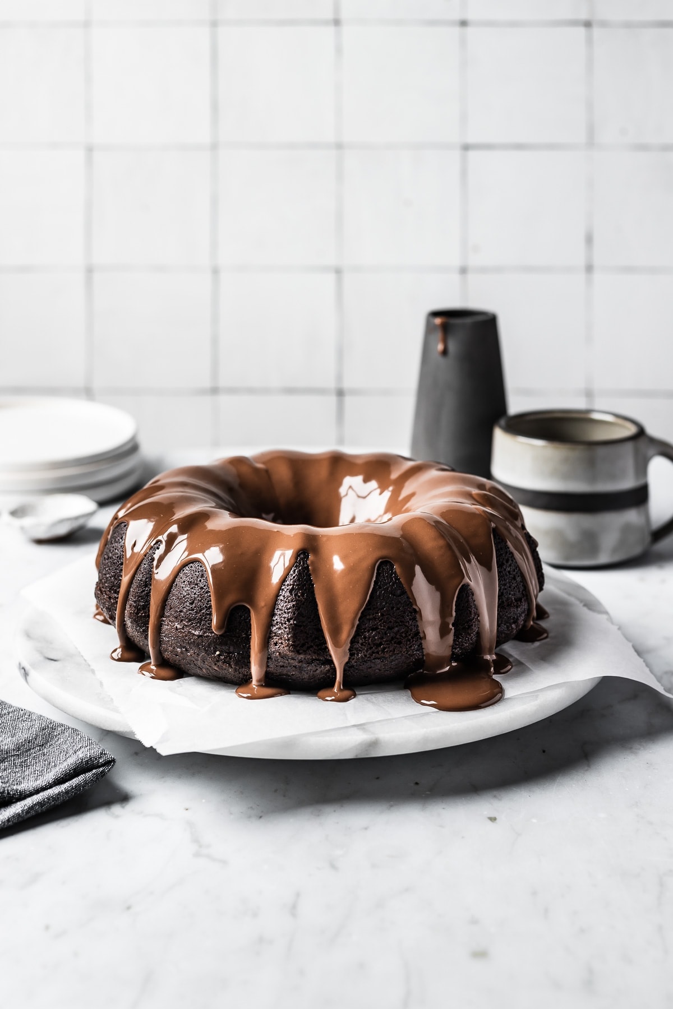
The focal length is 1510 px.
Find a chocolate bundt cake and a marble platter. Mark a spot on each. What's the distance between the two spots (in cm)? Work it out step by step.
Chocolate bundt cake: at (317, 572), depth ≈ 83.1 cm
Marble platter: at (345, 741), depth ≈ 78.9 cm
Offset across the image ≈ 8.8 cm
Depth offset = 83.1 - 78.9 = 4.2 cm
Total distance = √(offset across the image² + depth offset²) = √(8.8² + 4.2²) = 9.8 cm
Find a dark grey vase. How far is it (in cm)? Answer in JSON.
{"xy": [458, 389], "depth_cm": 114.6}
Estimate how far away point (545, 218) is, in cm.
165.7
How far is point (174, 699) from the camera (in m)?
0.824
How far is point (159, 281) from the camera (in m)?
1.705
